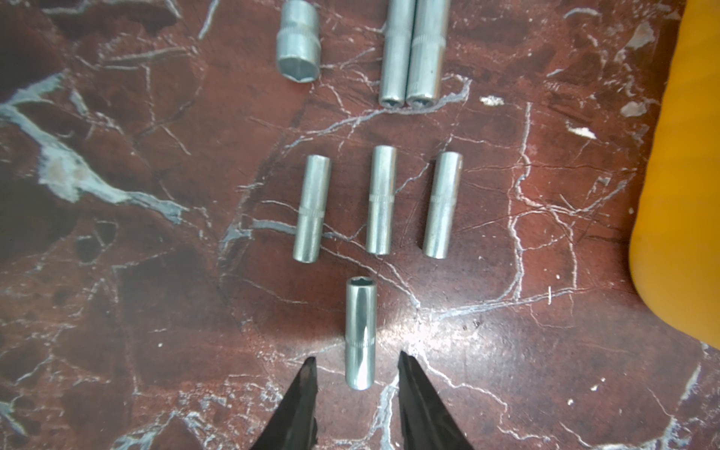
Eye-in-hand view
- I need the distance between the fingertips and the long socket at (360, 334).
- roughly 0.022 meters
